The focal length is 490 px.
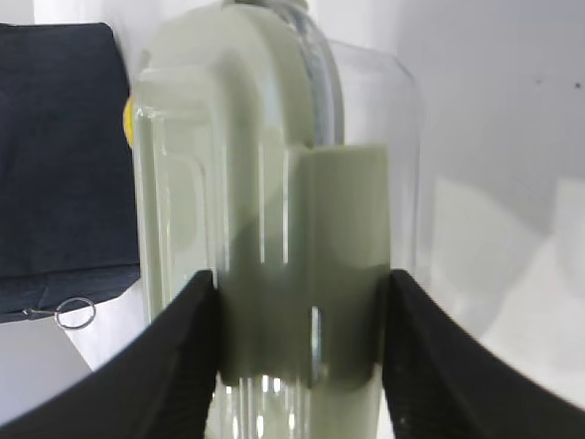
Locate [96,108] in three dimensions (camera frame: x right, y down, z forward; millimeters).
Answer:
(-161, -91, 404)

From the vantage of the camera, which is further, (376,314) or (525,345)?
(525,345)

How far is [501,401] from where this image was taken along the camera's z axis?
0.222 feet

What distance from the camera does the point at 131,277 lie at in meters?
0.414

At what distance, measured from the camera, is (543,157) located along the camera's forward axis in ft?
0.451

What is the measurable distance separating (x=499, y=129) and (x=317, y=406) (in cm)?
10.0

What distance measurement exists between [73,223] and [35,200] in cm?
3.1

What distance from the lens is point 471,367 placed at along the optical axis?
7.7 centimetres

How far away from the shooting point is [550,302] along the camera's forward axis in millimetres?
142

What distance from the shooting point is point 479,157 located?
155 mm

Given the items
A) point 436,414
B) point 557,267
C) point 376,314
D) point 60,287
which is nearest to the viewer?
point 436,414

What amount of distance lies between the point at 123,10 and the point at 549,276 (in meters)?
0.424

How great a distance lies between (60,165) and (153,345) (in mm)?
334

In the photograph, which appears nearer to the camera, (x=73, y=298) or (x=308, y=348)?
(x=308, y=348)

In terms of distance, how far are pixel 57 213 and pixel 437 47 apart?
1.010ft

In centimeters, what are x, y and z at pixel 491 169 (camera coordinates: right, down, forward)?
(6.2, -1.6, 15.2)

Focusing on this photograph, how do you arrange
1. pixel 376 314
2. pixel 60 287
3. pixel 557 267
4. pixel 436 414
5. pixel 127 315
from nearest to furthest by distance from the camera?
pixel 436 414
pixel 376 314
pixel 557 267
pixel 60 287
pixel 127 315

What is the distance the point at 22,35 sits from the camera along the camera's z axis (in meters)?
0.419

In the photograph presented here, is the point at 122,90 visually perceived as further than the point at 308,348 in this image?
Yes

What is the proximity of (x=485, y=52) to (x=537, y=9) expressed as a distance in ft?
0.061

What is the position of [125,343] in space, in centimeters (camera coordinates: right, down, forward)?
(-17.9, 13.2, 53.7)

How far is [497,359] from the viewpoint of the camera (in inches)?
3.17

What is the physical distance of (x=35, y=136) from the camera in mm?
376
